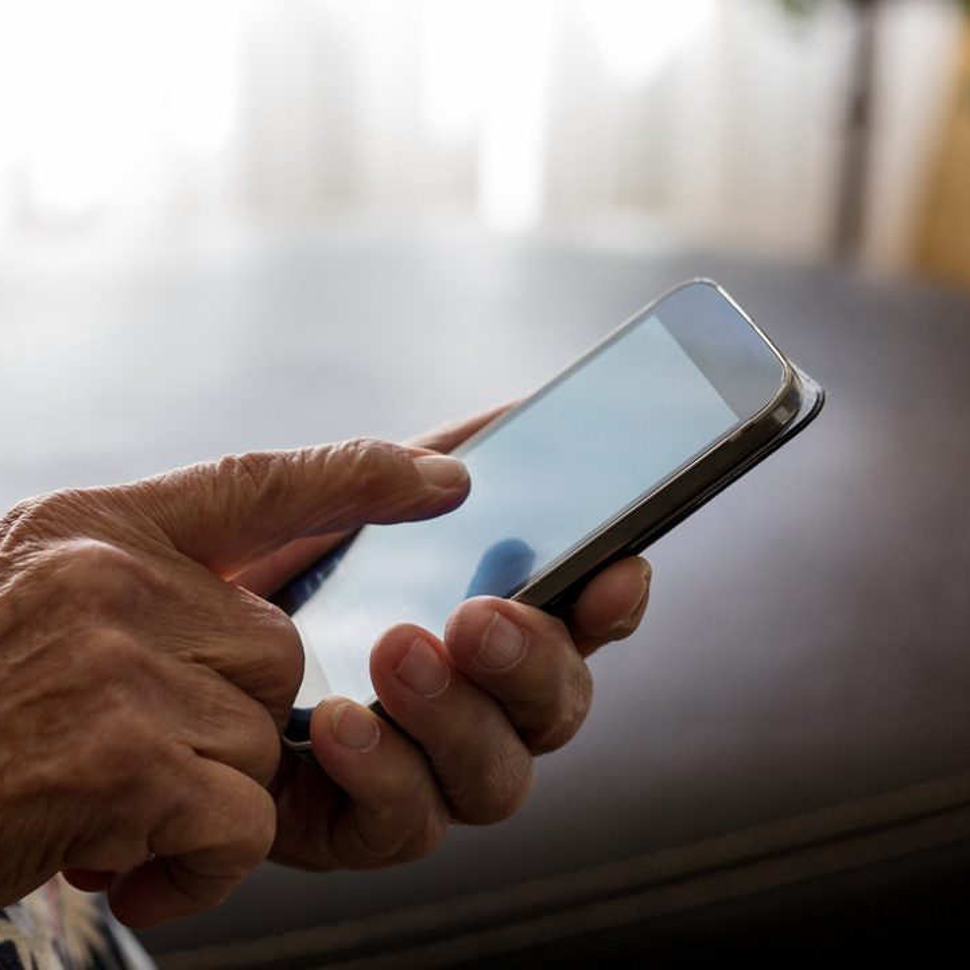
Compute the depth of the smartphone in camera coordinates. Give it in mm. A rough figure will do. 507 mm.
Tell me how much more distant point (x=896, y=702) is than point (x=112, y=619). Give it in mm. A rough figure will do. 213 mm.
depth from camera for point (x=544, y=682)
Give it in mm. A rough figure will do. 486 mm.
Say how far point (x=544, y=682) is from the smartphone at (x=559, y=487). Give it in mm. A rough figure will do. 44 mm.
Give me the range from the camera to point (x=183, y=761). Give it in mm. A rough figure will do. 449 mm.
